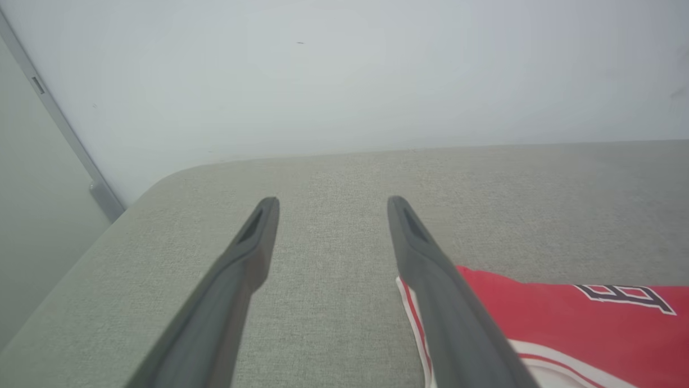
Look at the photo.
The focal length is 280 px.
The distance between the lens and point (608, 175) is 369 millimetres.
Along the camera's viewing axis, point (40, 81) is 591 millimetres out.
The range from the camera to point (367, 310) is 248 millimetres.
